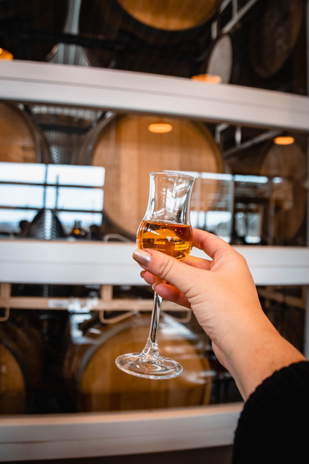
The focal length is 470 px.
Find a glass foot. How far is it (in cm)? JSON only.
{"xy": [148, 366], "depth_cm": 40.6}
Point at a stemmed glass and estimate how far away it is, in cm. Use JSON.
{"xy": [171, 242], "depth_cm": 40.6}
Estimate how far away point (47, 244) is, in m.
0.541
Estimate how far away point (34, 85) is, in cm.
54.1
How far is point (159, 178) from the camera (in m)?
0.411
